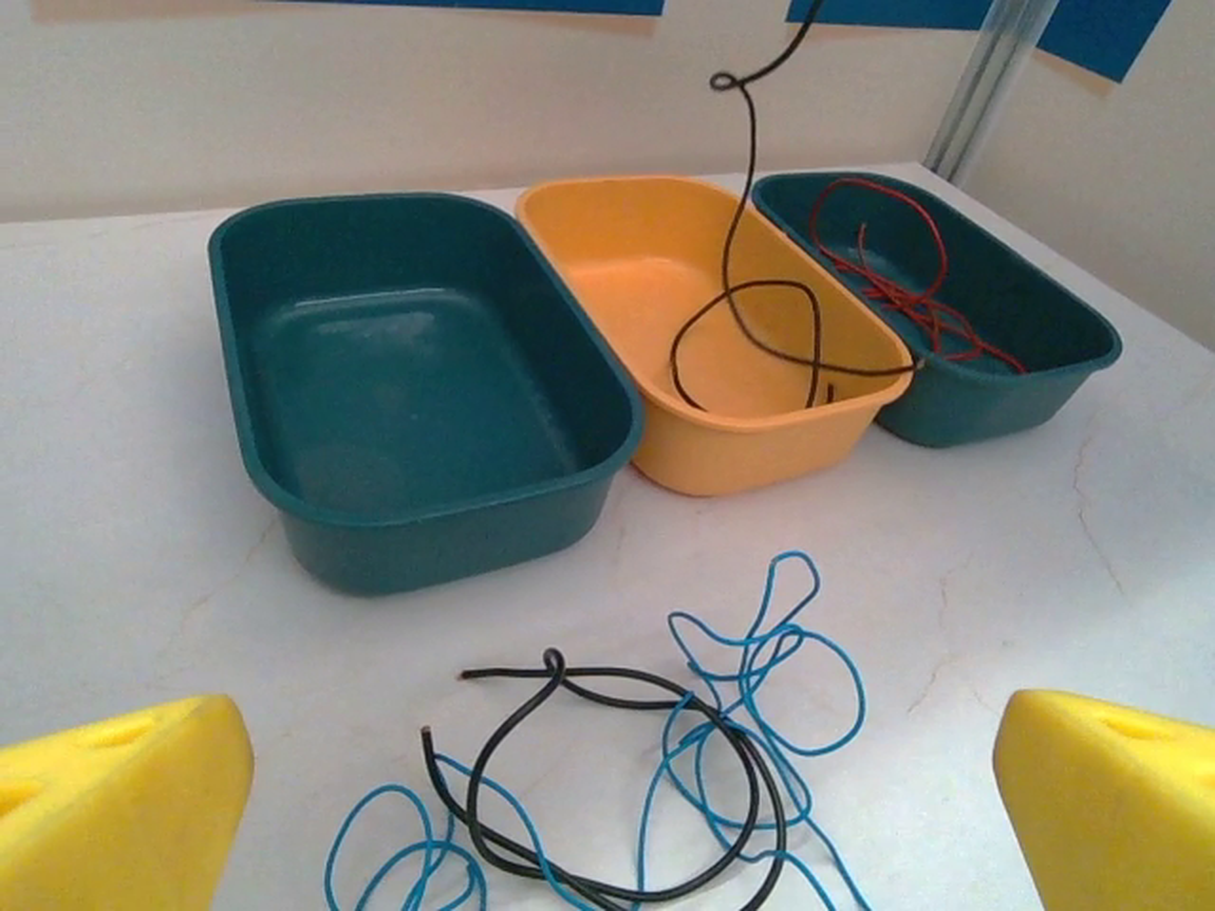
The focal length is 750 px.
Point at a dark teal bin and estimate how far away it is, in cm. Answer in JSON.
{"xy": [437, 412], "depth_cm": 39.6}
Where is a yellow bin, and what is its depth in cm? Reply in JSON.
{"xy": [631, 241], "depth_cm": 52.6}
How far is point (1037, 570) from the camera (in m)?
0.387
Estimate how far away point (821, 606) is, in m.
0.348
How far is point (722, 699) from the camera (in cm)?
30.6
